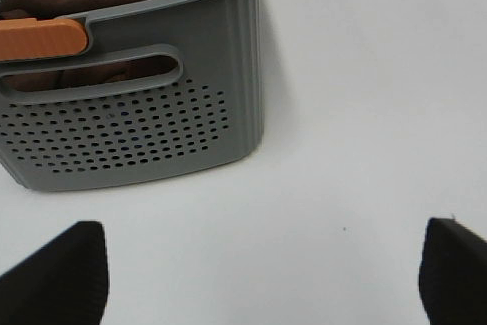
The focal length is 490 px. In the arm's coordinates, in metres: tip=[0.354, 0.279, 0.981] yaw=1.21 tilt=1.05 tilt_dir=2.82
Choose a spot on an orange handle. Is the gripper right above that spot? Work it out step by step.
Orange handle: pixel (15, 40)
Spot straight below the gripper: below the picture
Gap right in the picture ≈ -0.148 m
Gap up in the picture ≈ 0.171 m
Picture right, in the arm's axes = (cos(yaw), sin(yaw)) = (cos(1.21), sin(1.21)) = (0.353, 0.936)
Picture up, in the arm's axes = (-sin(yaw), cos(yaw)) = (-0.936, 0.353)
Move = gap right × picture right + gap up × picture up = -0.148 × (0.353, 0.936) + 0.171 × (-0.936, 0.353) = (-0.212, -0.078) m
Target = tip + move = (0.354, 0.279) + (-0.212, -0.078) = (0.142, 0.201) m
Length of the move = √((-0.212)² + (-0.078)²) = 0.226 m
Lined up (within 0.02 m)? 0.226 ≥ 0.02, so no
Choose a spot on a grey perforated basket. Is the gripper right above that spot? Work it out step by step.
Grey perforated basket: pixel (146, 121)
Spot straight below the gripper: below the picture
Gap right in the picture ≈ -0.097 m
Gap up in the picture ≈ 0.189 m
Picture right, in the arm's axes = (cos(yaw), sin(yaw)) = (cos(1.21), sin(1.21)) = (0.353, 0.936)
Picture up, in the arm's axes = (-sin(yaw), cos(yaw)) = (-0.936, 0.353)
Move = gap right × picture right + gap up × picture up = -0.097 × (0.353, 0.936) + 0.189 × (-0.936, 0.353) = (-0.211, -0.024) m
Target = tip + move = (0.354, 0.279) + (-0.211, -0.024) = (0.143, 0.255) m
Length of the move = √((-0.211)² + (-0.024)²) = 0.212 m
Lined up (within 0.02 m)? 0.212 ≥ 0.02, so no
